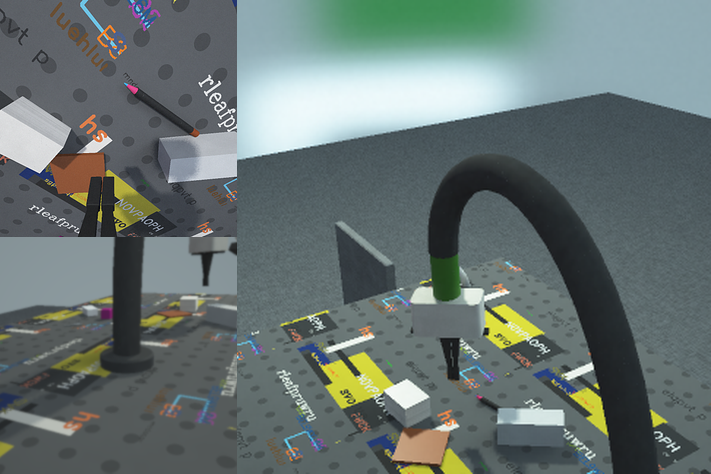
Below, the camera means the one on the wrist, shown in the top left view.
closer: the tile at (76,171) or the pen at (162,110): The pen
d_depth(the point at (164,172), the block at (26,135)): 2.0 inches
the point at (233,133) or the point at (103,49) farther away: The point at (233,133)
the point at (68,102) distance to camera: 6.8 inches
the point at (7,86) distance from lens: 6.3 inches
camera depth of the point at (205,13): 5.6 inches
